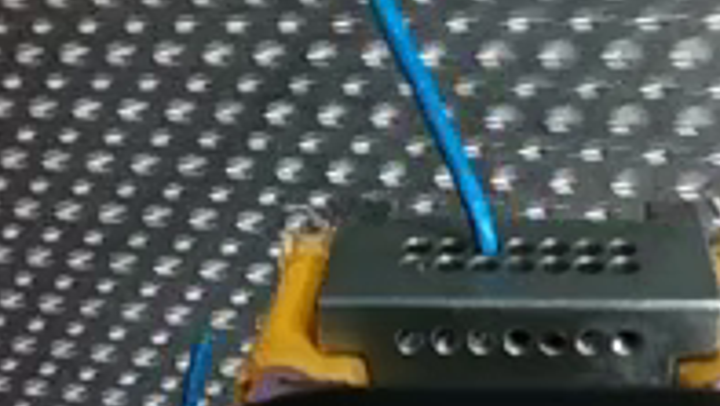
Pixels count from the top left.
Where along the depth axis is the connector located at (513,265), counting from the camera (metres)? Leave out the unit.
0.121
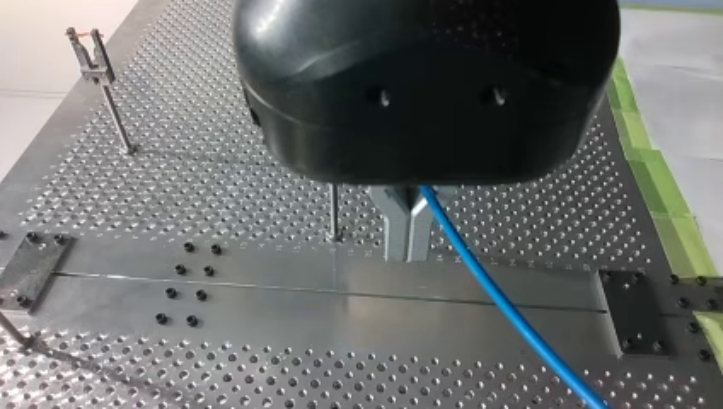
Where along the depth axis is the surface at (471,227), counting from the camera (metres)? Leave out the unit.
0.606
